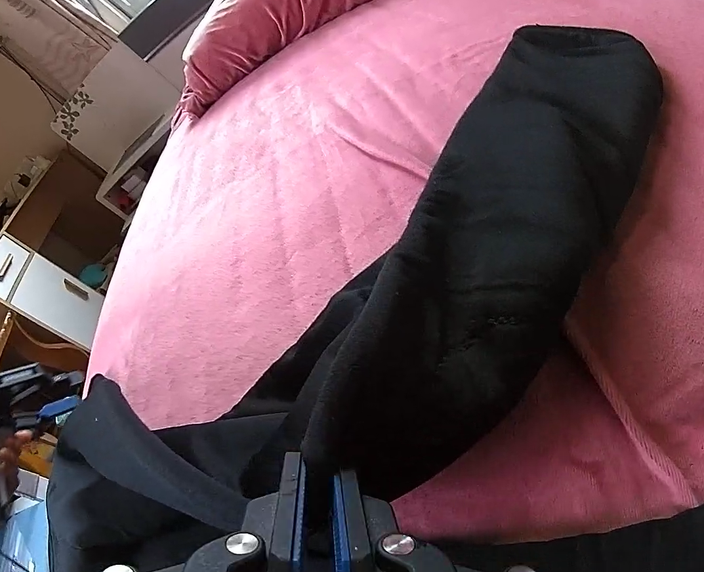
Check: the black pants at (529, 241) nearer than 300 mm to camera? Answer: Yes.
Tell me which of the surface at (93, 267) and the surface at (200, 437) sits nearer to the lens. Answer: The surface at (200, 437).
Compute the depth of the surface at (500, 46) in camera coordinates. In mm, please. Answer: 362 mm.
